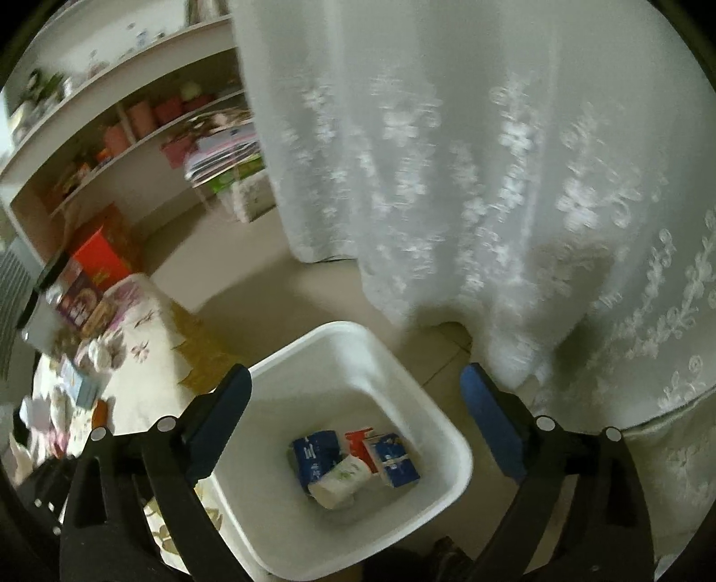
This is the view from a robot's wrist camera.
From where this photo was taken, how far away is the spot at (218, 412)?
The z-distance from the camera to the spot at (218, 412) is 8.1 centimetres.
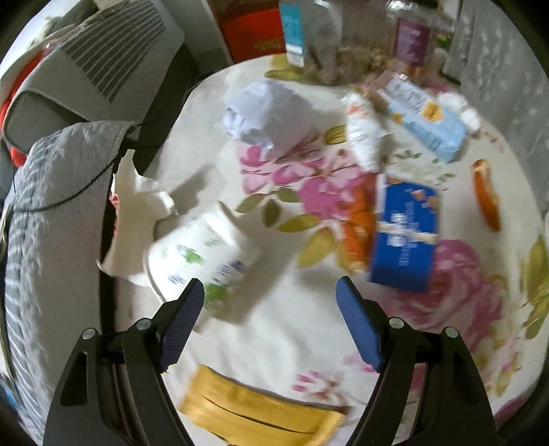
From where this photo was taken, how far away is the spot at (320, 128)?
The z-distance from the camera to the spot at (320, 128) is 20.9 centimetres.
